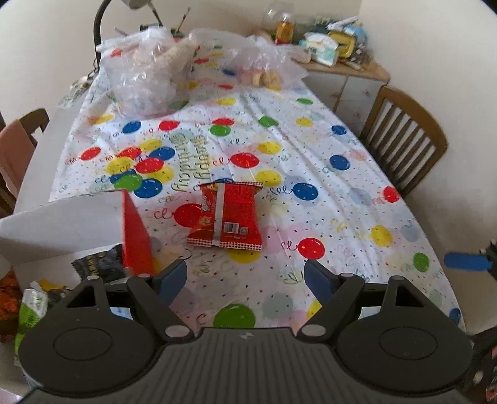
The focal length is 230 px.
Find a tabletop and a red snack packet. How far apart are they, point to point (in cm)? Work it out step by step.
Tabletop: at (326, 199), depth ≈ 38.9 cm
Red snack packet: at (226, 214), depth ≈ 32.0 cm
Difference across the image ≈ 16.9 cm
Depth difference = 38.9 - 32.0 = 6.9 cm
Total distance = √(difference across the image² + depth difference²) = √(16.9² + 6.9²) = 18.3 cm
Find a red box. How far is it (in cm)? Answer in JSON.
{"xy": [134, 230], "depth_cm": 23.4}
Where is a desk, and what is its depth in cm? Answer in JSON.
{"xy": [357, 199], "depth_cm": 39.7}
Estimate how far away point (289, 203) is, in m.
0.38
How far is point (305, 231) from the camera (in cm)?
34.8
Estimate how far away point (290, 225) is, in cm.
35.1
